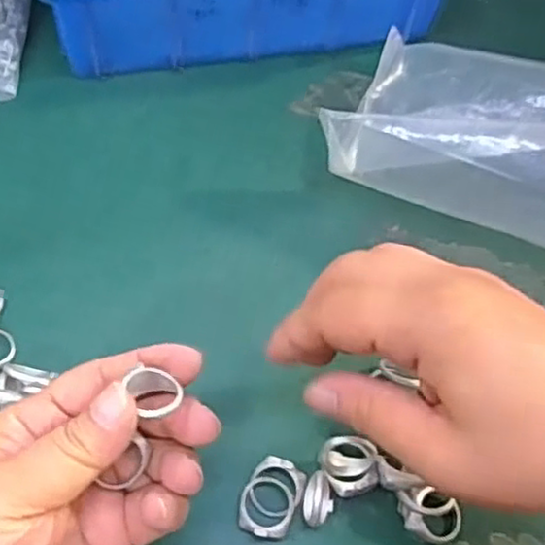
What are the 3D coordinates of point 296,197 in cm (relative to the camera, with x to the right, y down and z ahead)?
(1.2, -4.1, 37.7)

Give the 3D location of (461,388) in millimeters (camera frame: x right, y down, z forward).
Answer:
(53, 33, 209)

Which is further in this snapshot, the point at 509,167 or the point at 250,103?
the point at 250,103

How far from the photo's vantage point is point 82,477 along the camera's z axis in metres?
0.22

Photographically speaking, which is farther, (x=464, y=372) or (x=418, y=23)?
(x=418, y=23)

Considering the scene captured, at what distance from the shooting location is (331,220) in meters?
0.37

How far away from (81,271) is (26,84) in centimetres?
13.8

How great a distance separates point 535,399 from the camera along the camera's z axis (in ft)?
0.67

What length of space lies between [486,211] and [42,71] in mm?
268

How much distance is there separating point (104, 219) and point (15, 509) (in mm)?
187

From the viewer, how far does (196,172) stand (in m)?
0.38

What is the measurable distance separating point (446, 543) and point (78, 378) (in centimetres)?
16.6

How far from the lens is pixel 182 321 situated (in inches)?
13.12

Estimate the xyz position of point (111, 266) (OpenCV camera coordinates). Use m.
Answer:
(-0.084, -0.003, 0.347)

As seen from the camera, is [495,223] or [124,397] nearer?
[124,397]

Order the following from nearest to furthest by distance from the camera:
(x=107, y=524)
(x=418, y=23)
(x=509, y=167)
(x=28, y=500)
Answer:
(x=28, y=500), (x=107, y=524), (x=509, y=167), (x=418, y=23)

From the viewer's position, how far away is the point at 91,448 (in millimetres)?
219

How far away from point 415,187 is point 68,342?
0.20m

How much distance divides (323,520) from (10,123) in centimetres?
27.8

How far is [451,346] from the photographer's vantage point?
212 mm

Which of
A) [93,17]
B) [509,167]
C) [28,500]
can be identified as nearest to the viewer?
[28,500]

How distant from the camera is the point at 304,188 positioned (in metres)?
0.38

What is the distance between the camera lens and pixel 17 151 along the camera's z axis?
380mm
